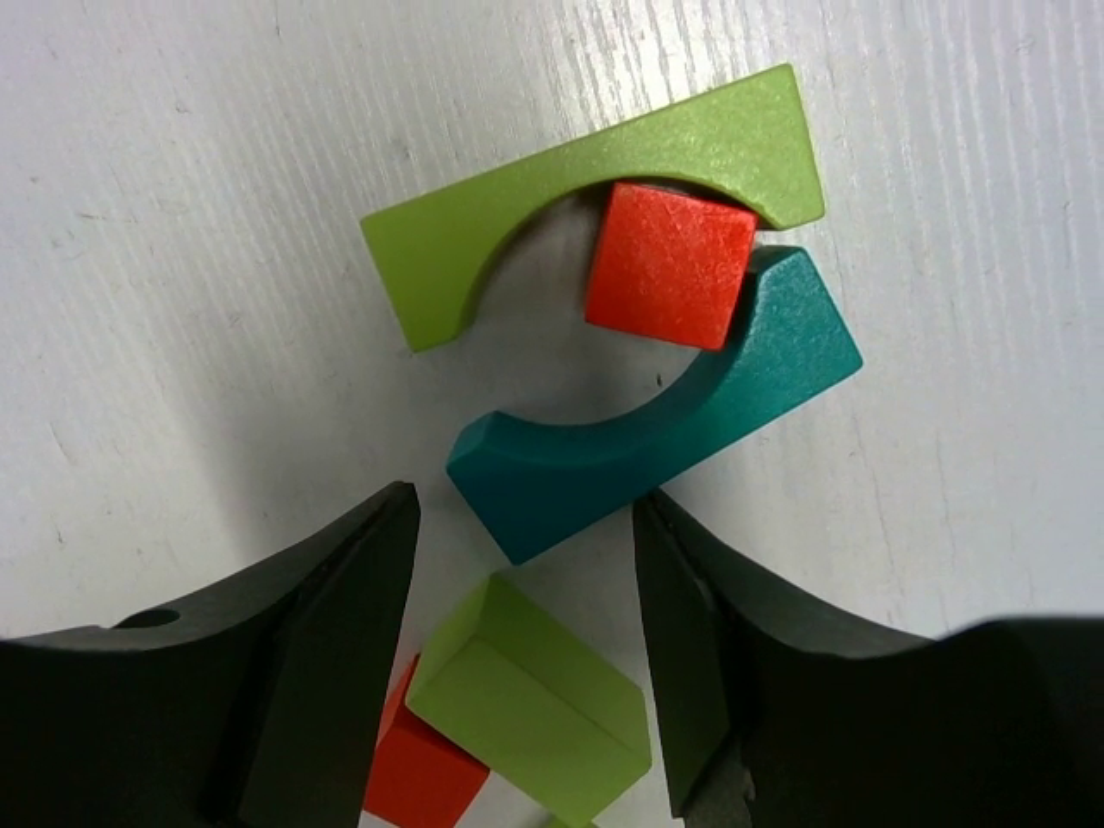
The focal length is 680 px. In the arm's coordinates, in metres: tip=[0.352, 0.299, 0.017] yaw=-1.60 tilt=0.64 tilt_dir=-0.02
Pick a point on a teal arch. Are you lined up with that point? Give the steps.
Teal arch: pixel (656, 449)
Spot straight below the gripper: (523, 499)
Gap right in the image: about 0.025 m
Gap up in the image: about 0.018 m
Image right, in the arm's axes = (cos(yaw), sin(yaw)) = (cos(-1.60), sin(-1.60)) = (-0.029, -1.000)
Image up, in the arm's axes = (-sin(yaw), cos(yaw)) = (1.000, -0.029)
Move = gap right * image right + gap up * image up = 0.025 * (-0.029, -1.000) + 0.018 * (1.000, -0.029) = (0.017, -0.026) m
Target = tip + move = (0.352, 0.299) + (0.017, -0.026) = (0.369, 0.273) m
Length of the move = sqrt(0.017^2 + (-0.026)^2) = 0.031 m
Lined up (within 0.02 m)? 0.031 >= 0.02, so no
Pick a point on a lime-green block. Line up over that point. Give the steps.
Lime-green block: pixel (525, 699)
Spot straight below the gripper: (523, 499)
Gap right in the image: about 0.001 m
Gap up in the image: about -0.037 m
Image right, in the arm's axes = (cos(yaw), sin(yaw)) = (cos(-1.60), sin(-1.60)) = (-0.029, -1.000)
Image up, in the arm's axes = (-sin(yaw), cos(yaw)) = (1.000, -0.029)
Move = gap right * image right + gap up * image up = 0.001 * (-0.029, -1.000) + (-0.037) * (1.000, -0.029) = (-0.037, 0.000) m
Target = tip + move = (0.352, 0.299) + (-0.037, 0.000) = (0.315, 0.299) m
Length of the move = sqrt((-0.037)^2 + 0.000^2) = 0.037 m
Lined up already (within 0.02 m)? 0.037 >= 0.02, so no
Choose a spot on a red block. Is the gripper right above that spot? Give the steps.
Red block: pixel (423, 777)
Spot straight below the gripper: (523, 499)
Gap right in the image: about -0.021 m
Gap up in the image: about -0.058 m
Image right, in the arm's axes = (cos(yaw), sin(yaw)) = (cos(-1.60), sin(-1.60)) = (-0.029, -1.000)
Image up, in the arm's axes = (-sin(yaw), cos(yaw)) = (1.000, -0.029)
Move = gap right * image right + gap up * image up = -0.021 * (-0.029, -1.000) + (-0.058) * (1.000, -0.029) = (-0.057, 0.023) m
Target = tip + move = (0.352, 0.299) + (-0.057, 0.023) = (0.295, 0.322) m
Length of the move = sqrt((-0.057)^2 + 0.023^2) = 0.061 m
Lined up (within 0.02 m)? 0.061 >= 0.02, so no
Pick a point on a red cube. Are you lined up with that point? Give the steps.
Red cube: pixel (670, 263)
Spot straight below the gripper: (523, 499)
Gap right in the image: about 0.027 m
Gap up in the image: about 0.051 m
Image right, in the arm's axes = (cos(yaw), sin(yaw)) = (cos(-1.60), sin(-1.60)) = (-0.029, -1.000)
Image up, in the arm's axes = (-sin(yaw), cos(yaw)) = (1.000, -0.029)
Move = gap right * image right + gap up * image up = 0.027 * (-0.029, -1.000) + 0.051 * (1.000, -0.029) = (0.050, -0.028) m
Target = tip + move = (0.352, 0.299) + (0.050, -0.028) = (0.402, 0.271) m
Length of the move = sqrt(0.050^2 + (-0.028)^2) = 0.057 m
Lined up (within 0.02 m)? 0.057 >= 0.02, so no
